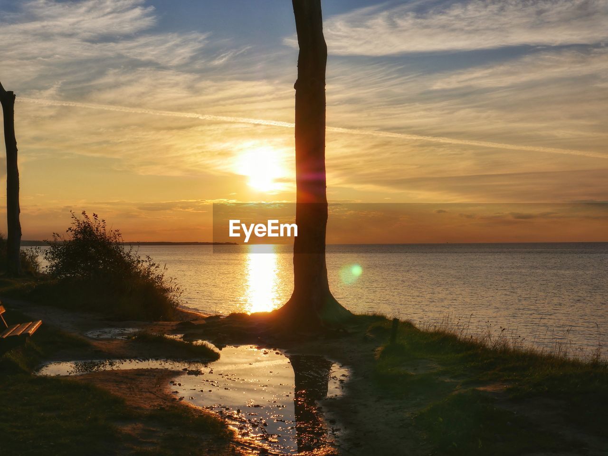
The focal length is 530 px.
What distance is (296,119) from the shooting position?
16297 millimetres

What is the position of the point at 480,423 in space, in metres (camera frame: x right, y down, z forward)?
(2.45, 2.71, 7.40)

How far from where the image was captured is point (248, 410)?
344 inches

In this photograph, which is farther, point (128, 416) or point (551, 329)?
point (551, 329)

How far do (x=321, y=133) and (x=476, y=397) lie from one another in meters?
9.90

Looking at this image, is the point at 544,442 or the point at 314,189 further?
the point at 314,189

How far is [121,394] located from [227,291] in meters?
40.5

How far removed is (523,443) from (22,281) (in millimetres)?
24110

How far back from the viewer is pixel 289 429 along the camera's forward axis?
25.9 feet

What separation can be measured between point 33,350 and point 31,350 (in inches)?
2.0

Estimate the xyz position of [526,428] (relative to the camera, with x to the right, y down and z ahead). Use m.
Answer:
(2.97, 2.68, 7.11)

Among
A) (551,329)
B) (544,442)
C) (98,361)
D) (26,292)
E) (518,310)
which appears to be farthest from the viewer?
(518,310)

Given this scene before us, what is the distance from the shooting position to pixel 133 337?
14.2m

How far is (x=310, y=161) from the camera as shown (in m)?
16.1

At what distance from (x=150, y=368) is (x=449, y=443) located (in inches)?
264

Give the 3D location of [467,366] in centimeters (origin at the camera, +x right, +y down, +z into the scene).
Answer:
(313, 267, 1024)

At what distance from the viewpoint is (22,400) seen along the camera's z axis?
7.98 meters

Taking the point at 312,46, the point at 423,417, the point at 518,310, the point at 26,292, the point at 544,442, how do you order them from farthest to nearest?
the point at 518,310, the point at 26,292, the point at 312,46, the point at 423,417, the point at 544,442

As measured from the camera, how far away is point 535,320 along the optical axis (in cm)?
3148

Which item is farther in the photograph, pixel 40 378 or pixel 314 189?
pixel 314 189

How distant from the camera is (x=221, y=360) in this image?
497 inches

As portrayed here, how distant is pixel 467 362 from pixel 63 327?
11.1 metres

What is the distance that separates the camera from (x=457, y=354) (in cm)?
1126
